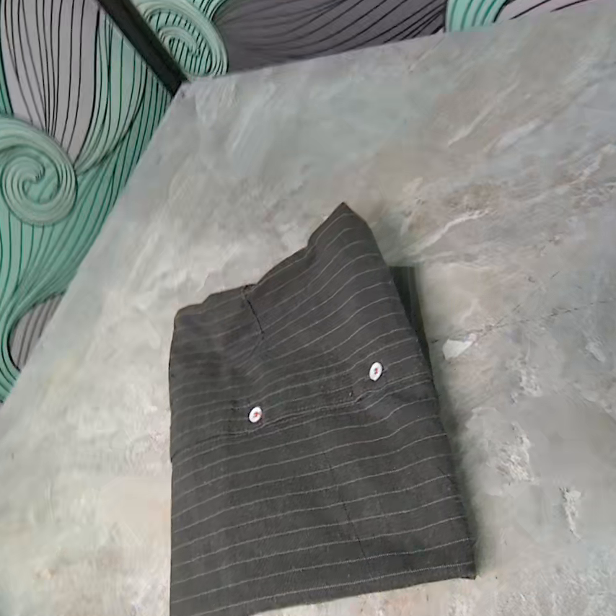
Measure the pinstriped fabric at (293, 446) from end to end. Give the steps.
Physical size ≈ 23.5 cm
Edges: (262, 279), (323, 600)
Size in the image = √((323 - 262)² + (600 - 279)²) = 327 px
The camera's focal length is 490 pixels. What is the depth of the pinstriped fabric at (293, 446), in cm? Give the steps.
Depth = focal length × physical size / size in the image = 490 × 23.5 / 327 = 35.2 cm
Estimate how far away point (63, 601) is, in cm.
45.5
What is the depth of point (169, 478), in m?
0.449
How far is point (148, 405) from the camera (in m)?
0.501
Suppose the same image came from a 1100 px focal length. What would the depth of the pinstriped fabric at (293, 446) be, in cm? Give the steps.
Depth = focal length × physical size / size in the image = 1100 × 23.5 / 327 = 79.1 cm
